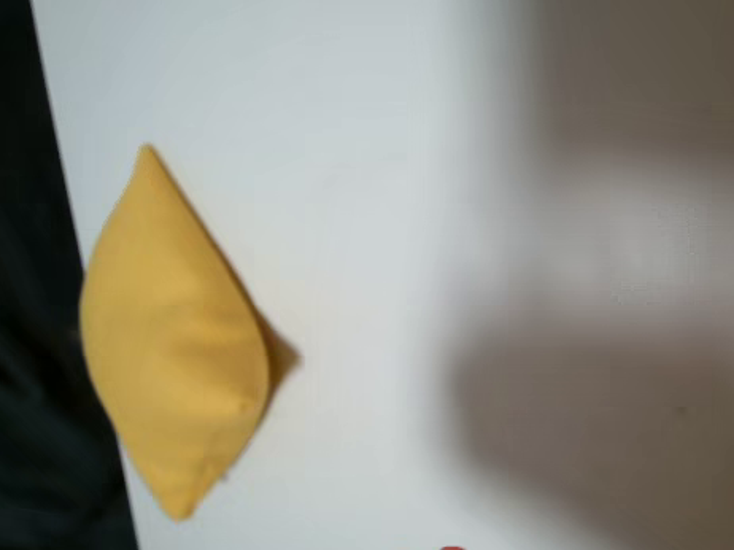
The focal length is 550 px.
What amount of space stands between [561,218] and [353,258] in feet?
0.174

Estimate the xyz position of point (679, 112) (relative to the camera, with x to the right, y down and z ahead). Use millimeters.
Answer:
(51, -27, 88)

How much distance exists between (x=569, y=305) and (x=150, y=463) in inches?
6.30

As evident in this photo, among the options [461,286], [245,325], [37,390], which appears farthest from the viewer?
[37,390]

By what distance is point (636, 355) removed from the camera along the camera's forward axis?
10.3 centimetres

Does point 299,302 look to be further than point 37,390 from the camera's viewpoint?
No

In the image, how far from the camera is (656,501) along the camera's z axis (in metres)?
0.109

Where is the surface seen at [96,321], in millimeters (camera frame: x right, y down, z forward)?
(-94, 16, 199)

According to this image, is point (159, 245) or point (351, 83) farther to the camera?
point (159, 245)

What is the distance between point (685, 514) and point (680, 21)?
92 millimetres

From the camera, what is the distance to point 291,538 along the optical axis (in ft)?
0.626

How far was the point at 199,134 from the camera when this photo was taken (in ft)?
0.517

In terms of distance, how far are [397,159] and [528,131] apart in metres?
0.030

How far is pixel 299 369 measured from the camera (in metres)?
0.162

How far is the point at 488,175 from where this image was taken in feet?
0.364

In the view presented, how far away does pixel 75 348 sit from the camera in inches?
15.41

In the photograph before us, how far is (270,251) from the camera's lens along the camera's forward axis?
0.508 feet

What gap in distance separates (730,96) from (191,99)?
0.421 feet

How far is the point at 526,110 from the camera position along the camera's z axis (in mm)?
103

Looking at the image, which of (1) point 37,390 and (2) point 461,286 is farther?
(1) point 37,390

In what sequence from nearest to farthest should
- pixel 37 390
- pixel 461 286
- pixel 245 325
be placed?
pixel 461 286, pixel 245 325, pixel 37 390

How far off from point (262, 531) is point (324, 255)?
0.380ft

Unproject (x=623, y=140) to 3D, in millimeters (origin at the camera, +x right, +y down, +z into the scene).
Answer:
(45, -23, 95)
